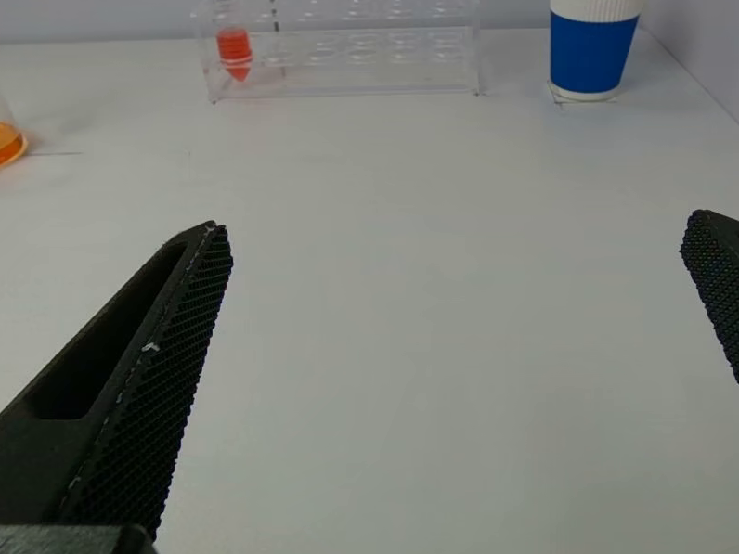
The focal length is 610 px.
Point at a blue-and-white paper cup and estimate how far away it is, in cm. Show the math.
Location: (593, 14)
Endpoints: (551, 33), (633, 33)
Size in pixels = 633 - 551 = 82 px
Actual size ≈ 6.3 cm
Distance = focal length · actual size / size in pixels = 610 · 6.3 / 82 = 46.9 cm
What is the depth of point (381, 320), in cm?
30.8
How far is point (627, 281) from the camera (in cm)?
32.6
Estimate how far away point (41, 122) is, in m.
0.504
